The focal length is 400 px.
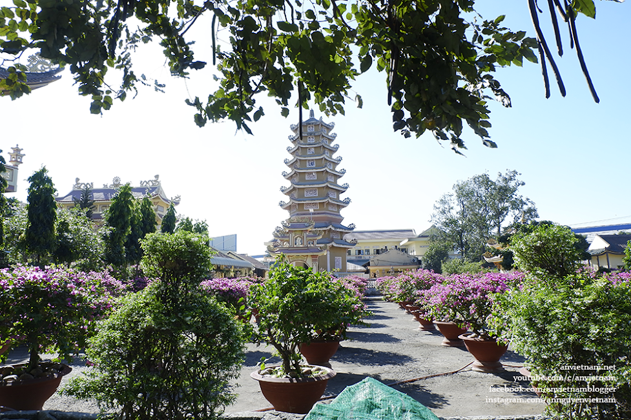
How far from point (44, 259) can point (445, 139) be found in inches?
587

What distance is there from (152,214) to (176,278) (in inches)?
747

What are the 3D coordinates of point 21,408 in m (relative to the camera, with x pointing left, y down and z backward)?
(3.21, 2.17, -4.32)

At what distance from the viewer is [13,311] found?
3.91 m

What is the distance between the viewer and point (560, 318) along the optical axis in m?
3.39

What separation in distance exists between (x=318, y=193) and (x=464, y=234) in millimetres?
14842

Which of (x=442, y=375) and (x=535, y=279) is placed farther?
(x=442, y=375)

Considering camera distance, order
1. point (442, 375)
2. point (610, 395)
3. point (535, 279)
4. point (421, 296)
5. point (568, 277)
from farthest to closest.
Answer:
1. point (421, 296)
2. point (442, 375)
3. point (535, 279)
4. point (568, 277)
5. point (610, 395)

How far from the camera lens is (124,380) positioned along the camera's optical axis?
2953 millimetres

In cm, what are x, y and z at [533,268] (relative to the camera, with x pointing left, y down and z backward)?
(-283, 76, -516)

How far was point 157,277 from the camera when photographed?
3.49 metres

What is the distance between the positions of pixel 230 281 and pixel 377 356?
4.35 metres

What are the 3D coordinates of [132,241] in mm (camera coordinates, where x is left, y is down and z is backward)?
(8129, 1407, -17625)

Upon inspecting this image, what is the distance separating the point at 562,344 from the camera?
3307 millimetres

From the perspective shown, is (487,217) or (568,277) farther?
(487,217)

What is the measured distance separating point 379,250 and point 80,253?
43793mm

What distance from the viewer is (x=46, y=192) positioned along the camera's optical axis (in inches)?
498

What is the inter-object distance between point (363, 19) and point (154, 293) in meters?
2.67

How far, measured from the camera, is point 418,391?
5.76 meters

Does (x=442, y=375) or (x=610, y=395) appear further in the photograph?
(x=442, y=375)

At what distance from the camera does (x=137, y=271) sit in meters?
16.1

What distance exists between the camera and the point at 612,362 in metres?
3.17

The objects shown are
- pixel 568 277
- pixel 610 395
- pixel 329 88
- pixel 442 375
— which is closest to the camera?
pixel 329 88
